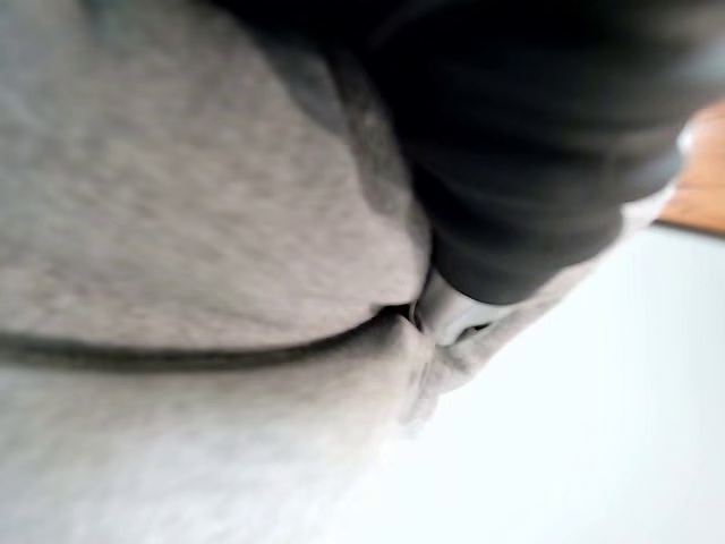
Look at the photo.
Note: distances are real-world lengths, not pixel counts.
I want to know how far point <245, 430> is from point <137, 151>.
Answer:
around 5.2 cm
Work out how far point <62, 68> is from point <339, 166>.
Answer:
around 4.0 cm
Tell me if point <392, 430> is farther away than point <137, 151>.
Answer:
yes
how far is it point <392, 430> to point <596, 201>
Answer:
around 7.1 cm
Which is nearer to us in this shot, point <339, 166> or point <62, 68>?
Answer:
point <62, 68>
